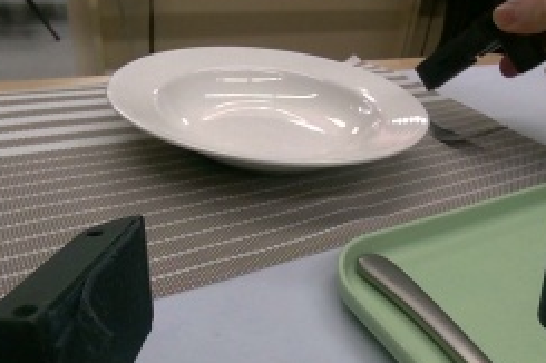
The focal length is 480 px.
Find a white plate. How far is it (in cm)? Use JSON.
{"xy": [275, 110], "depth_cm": 37.2}
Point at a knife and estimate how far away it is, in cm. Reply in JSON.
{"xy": [379, 272], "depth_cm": 21.9}
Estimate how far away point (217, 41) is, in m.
1.590
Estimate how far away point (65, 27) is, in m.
3.017
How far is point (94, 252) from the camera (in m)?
0.079
